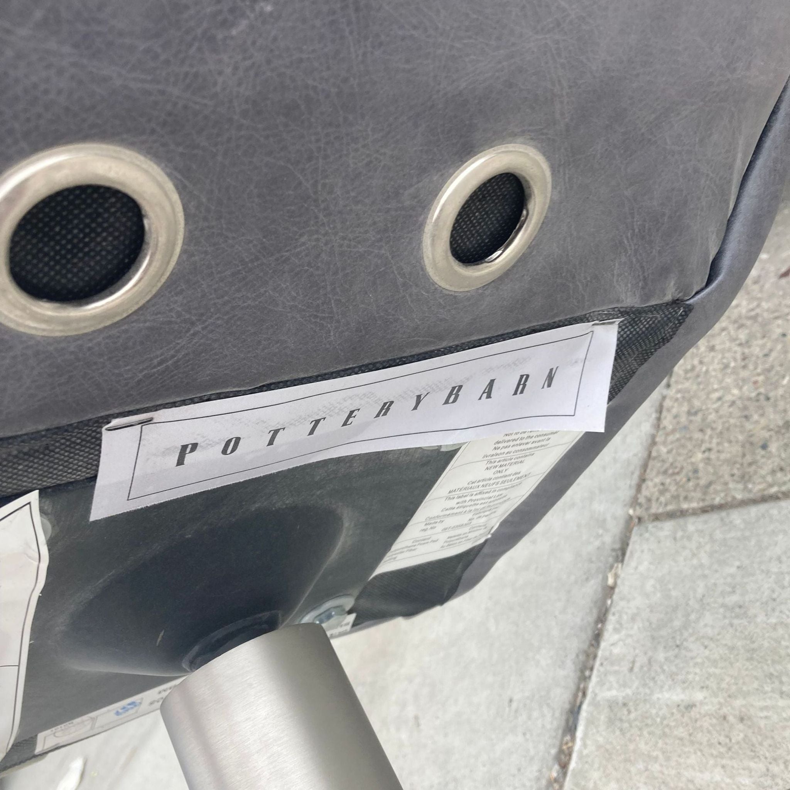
- less depth (the spot at <598, 264> vs the metal grommet at <459, 196>): metal grommet at <459, 196>
- the white paper label at <359, 416> camera depth (centimeters): 32
- distance from camera to the spot at <414, 174> (centimeters): 27
- 3D dist the metal grommet at <459, 196> to the white paper label at <359, 416> (centimeters): 6
- the spot at <239, 102> distance from viewpoint (centimeters): 24
